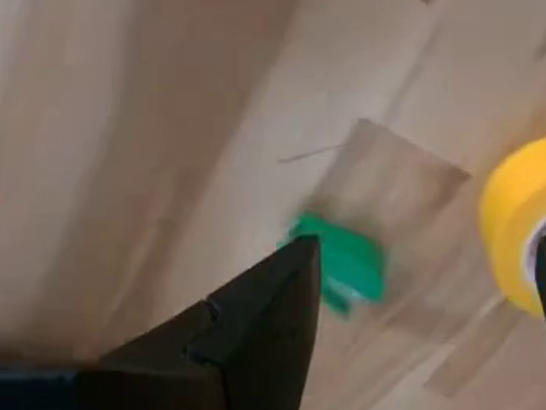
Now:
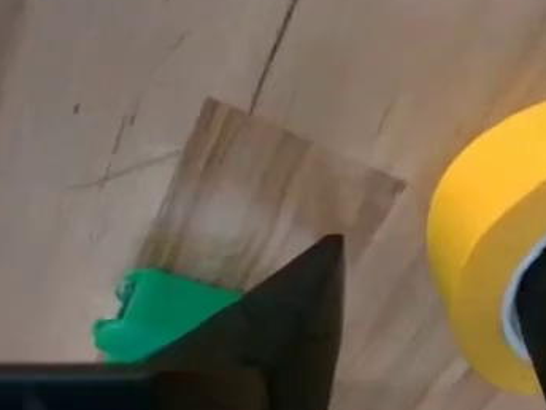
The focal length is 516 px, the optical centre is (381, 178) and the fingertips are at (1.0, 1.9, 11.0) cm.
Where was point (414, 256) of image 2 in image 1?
[469, 223]
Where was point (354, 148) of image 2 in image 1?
[443, 152]
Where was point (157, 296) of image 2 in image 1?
[316, 231]
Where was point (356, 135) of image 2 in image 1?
[445, 144]
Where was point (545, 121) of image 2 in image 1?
out of view
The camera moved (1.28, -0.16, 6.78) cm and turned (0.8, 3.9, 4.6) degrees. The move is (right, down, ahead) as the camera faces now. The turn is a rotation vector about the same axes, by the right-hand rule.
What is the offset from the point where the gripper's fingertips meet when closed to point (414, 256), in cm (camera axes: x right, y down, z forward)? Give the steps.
Same point in image 1: (469, 223)
Lens distortion: small
With the camera's turn undone = (469, 223) rotated by (-0.8, -3.9, -4.6) degrees = (437, 224)
Disparity in y = 224 − 256 = -32 px
Pixels from centre = 224 − 178 = 46 px
Depth = (focal length × move down − pixels from centre × move ahead) ÷ disparity = (516 × (-0.16) − 46 × 6.78) ÷ (-32) = (-82.56 − 311.88) ÷ (-32) = -394.44 ÷ (-32) = 12.3 cm
Right of the camera = (x − centre x) × depth ÷ focal length = (414 − 381) × 12.3 ÷ 516 = 0.8 cm
Down from the camera = (y − centre y) × depth ÷ focal length = (256 − 178) × 12.3 ÷ 516 = 1.9 cm
From the fingertips = (right, down, depth) − fingertips = (0.8, 1.9, 12.3) − (1.0, 1.9, 11.0) = (-0.2, 0.0, 1.3) cm
Between the fingers? maybe
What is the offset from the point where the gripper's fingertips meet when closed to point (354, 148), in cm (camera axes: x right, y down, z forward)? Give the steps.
Same point in image 1: (443, 152)
Lens distortion: small
With the camera's turn undone = (443, 152) rotated by (-0.8, -3.9, -4.6) degrees = (406, 156)
Disparity in x = 406 − 354 = 52 px
Pixels from centre = 406 − 381 = 25 px
Depth = (focal length × move right − pixels from centre × move ahead) ÷ disparity = (516 × 1.28 − 25 × 6.78) ÷ 52 = (660.48 − 169.5) ÷ 52 = 490.98 ÷ 52 = 9.4 cm
Right of the camera = (x − centre x) × depth ÷ focal length = (354 − 381) × 9.4 ÷ 516 = -0.5 cm
Down from the camera = (y − centre y) × depth ÷ focal length = (148 − 178) × 9.4 ÷ 516 = -0.5 cm
From the fingertips = (right, down, depth) − fingertips = (-0.5, -0.5, 9.4) − (1.0, 1.9, 11.0) = (-1.5, -2.4, -1.6) cm
Between the fingers? no
